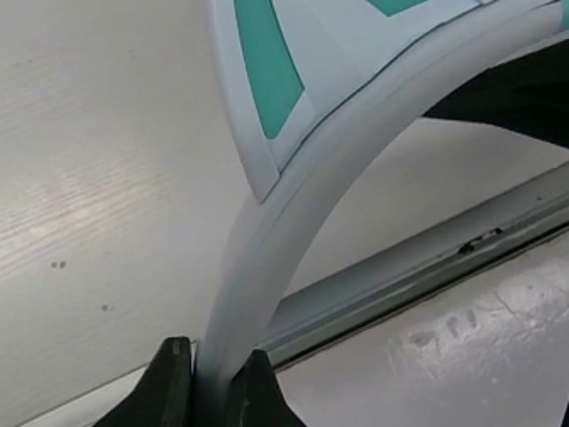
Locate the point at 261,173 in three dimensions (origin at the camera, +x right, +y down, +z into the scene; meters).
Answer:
(-0.004, -0.006, 0.113)

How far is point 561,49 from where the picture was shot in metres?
0.232

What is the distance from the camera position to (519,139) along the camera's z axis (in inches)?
18.74

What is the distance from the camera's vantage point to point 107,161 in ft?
1.409

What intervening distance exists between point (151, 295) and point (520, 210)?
26.4 cm

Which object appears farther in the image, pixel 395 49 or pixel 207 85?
pixel 207 85

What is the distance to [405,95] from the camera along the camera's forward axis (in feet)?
0.366

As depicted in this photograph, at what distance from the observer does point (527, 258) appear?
1.539ft

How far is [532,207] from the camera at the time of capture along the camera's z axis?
0.482m

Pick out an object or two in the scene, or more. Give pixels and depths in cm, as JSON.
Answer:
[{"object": "headband", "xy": [263, 243], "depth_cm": 11.4}]

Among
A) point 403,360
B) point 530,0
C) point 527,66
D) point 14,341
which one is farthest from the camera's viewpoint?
point 403,360

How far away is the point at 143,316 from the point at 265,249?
0.336 metres

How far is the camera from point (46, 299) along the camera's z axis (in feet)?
1.382

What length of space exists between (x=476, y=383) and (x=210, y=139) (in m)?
0.248

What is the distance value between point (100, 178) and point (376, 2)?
1.133 ft

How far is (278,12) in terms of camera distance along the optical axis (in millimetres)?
109

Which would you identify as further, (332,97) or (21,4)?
(21,4)

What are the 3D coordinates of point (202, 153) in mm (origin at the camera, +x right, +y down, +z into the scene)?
(-54, -39, 440)
